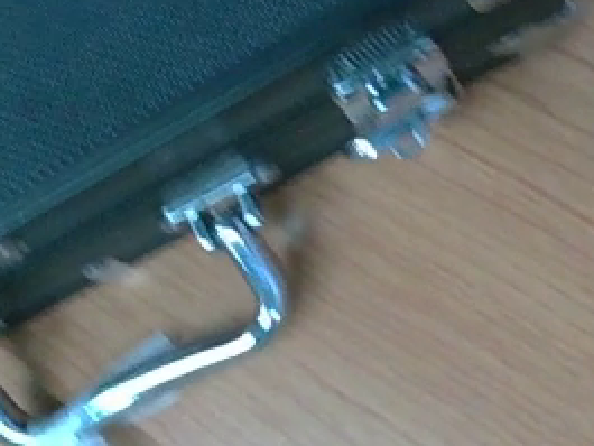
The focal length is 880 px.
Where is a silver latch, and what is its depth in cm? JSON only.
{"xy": [391, 84], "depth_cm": 20.0}
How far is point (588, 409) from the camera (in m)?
0.219
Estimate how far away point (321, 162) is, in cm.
24.6
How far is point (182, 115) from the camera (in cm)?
19.4
